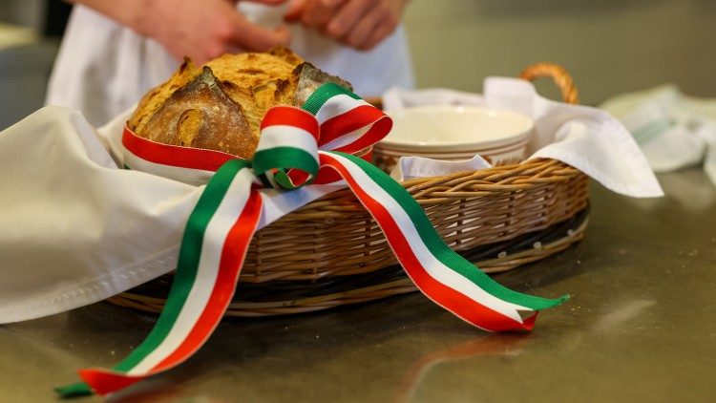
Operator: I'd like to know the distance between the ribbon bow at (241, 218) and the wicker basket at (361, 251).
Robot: It's about 12.2 centimetres.
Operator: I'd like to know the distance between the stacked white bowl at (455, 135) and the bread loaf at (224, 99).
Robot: It's about 34.1 centimetres.
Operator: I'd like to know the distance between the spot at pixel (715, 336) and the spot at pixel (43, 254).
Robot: It's about 54.0 centimetres.
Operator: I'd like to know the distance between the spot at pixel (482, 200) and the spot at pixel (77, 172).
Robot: It's about 34.2 centimetres.
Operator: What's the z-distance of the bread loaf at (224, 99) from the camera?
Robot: Looks like 115.6 centimetres.
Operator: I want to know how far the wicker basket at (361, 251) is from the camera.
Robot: 113.2 centimetres.
